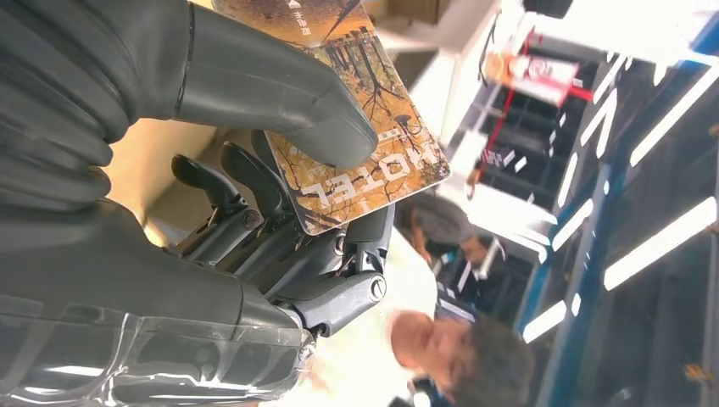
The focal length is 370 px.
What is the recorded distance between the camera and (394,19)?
0.762 metres
